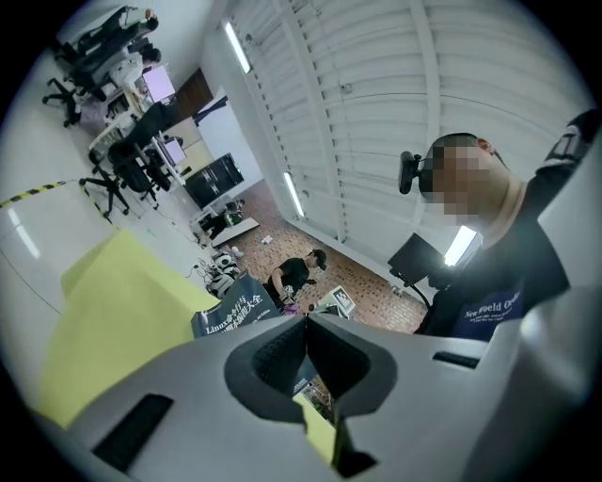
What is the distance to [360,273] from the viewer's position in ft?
9.294

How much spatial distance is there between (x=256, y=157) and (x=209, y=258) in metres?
2.912

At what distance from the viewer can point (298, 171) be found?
323.2cm

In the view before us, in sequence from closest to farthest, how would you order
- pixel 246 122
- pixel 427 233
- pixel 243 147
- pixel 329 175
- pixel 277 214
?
1. pixel 427 233
2. pixel 329 175
3. pixel 246 122
4. pixel 277 214
5. pixel 243 147

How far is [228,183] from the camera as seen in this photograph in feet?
24.771

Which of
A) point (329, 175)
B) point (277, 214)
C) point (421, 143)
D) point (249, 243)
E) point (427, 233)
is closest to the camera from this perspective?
point (421, 143)

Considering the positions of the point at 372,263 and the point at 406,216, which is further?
the point at 372,263

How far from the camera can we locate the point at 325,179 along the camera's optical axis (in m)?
2.758

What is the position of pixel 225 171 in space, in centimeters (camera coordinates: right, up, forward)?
(-457.4, 410.0, 715.8)

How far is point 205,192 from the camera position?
274.33 inches

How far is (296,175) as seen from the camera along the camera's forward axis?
339.6 centimetres

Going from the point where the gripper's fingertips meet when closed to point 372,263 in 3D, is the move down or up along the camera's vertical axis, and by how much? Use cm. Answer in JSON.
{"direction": "down", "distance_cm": 39.7}

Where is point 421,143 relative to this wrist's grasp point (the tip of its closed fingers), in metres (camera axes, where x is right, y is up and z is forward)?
(1.311, 1.164, 1.020)

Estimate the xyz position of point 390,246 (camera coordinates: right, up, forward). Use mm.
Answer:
(1716, -75, 2573)

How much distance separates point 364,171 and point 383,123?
778 millimetres

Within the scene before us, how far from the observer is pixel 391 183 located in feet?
5.824

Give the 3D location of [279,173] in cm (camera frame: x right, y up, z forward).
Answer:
(-67.3, 190.4, 368.8)

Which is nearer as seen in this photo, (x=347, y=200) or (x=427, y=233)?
(x=427, y=233)

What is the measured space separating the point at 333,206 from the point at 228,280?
2416 mm

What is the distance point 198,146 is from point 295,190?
13.562 ft

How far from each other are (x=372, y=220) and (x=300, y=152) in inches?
80.62

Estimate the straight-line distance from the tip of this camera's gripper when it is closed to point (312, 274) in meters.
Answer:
3.130

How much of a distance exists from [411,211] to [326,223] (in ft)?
7.574

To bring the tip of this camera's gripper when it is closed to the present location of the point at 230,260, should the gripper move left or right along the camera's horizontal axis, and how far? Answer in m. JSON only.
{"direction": "left", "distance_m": 1.921}

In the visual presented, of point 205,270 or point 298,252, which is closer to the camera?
point 205,270

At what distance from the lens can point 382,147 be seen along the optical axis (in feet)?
5.010

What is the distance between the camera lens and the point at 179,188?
485.6 centimetres
